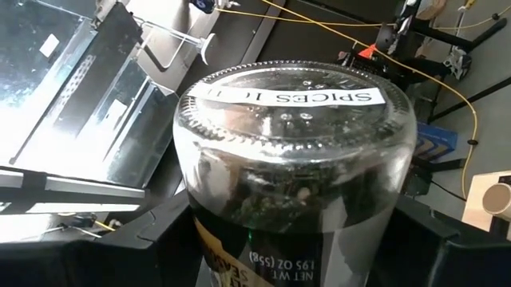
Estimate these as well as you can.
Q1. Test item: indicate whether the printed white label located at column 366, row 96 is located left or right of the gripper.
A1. Right.

